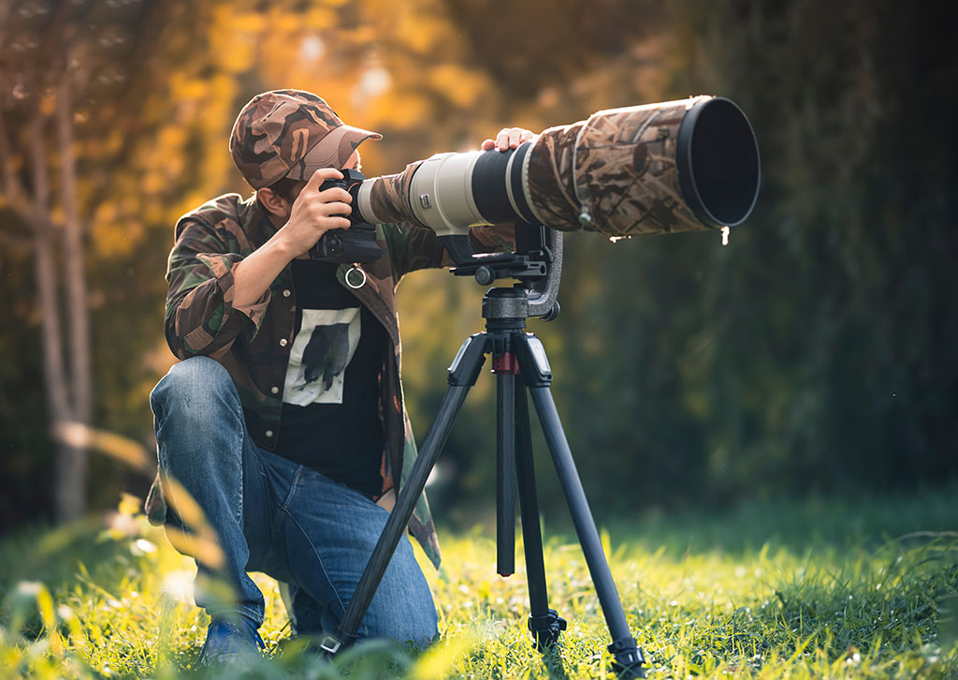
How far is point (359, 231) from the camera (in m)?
2.933
